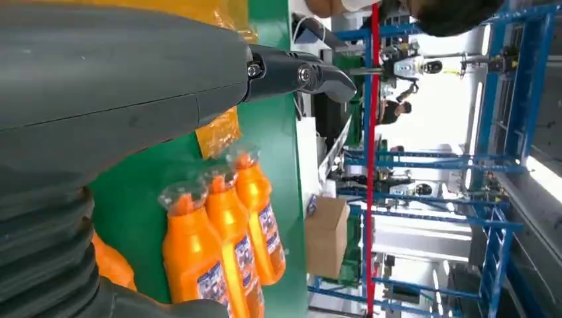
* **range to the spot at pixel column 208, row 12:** 45.2 cm.
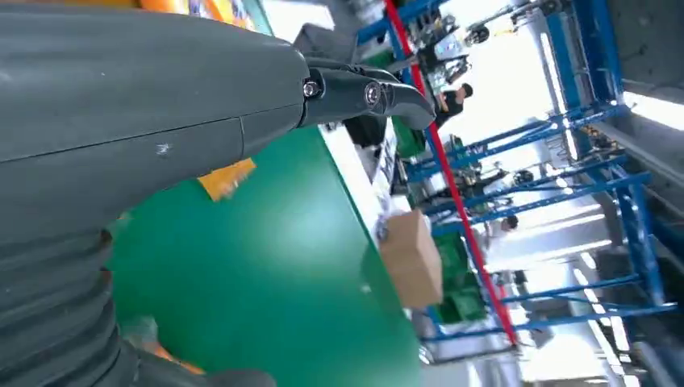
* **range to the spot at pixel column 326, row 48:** 94.2 cm.
